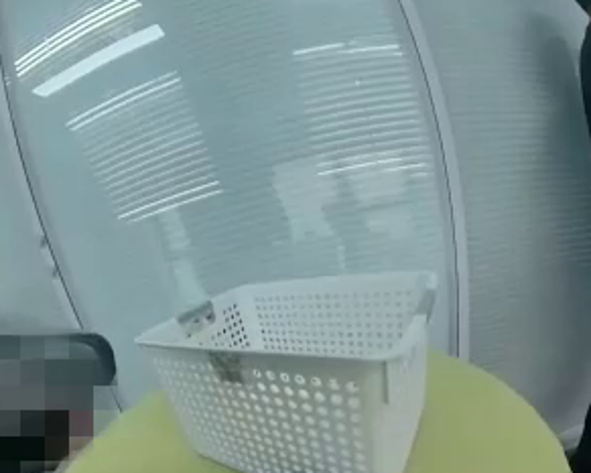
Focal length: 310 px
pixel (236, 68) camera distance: 0.77 meters
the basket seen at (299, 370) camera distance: 0.24 meters
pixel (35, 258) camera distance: 0.74 meters
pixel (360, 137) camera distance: 0.80 meters
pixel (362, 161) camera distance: 0.81 meters
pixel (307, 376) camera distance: 0.23 meters
